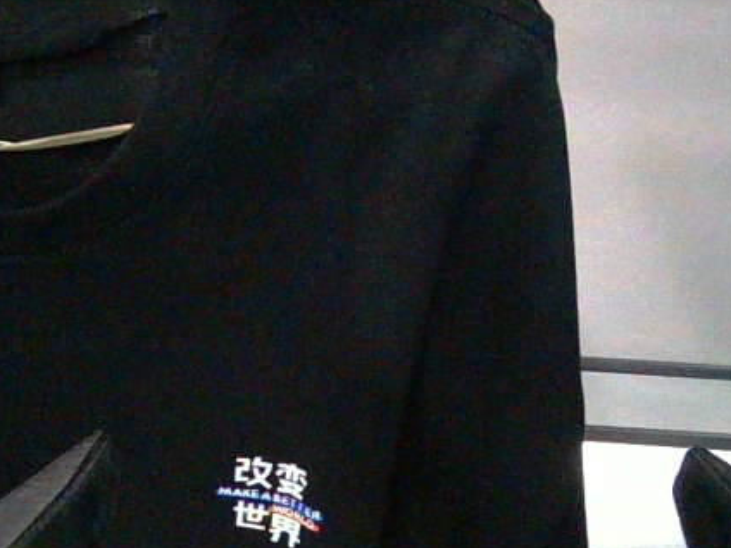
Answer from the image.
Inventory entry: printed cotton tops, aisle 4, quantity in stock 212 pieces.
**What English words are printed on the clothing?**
The print reads "MAKE A BETTER WORLD".

**Tell me which of the spot at column 378, row 479 and the spot at column 126, row 99 is more distant from the lens.**
the spot at column 378, row 479

**Depth to the spot at column 516, row 45, please. In cm, please.**
about 24.0 cm

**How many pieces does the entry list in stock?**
The entry lists 212 pieces in stock.

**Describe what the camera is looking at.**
A dark garment with a round neckline fills most of the view, with a small printed design near the bottom. Behind it on the right is a pale grey surface crossed by two dark horizontal bars, with a bright white area below. Dark, blurry shapes poke in at the lower left and lower right corners.

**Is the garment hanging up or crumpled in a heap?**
It looks to be hanging up, spread out with its front facing the camera.

**Range to the spot at column 2, row 361, in cm?**
about 26.7 cm

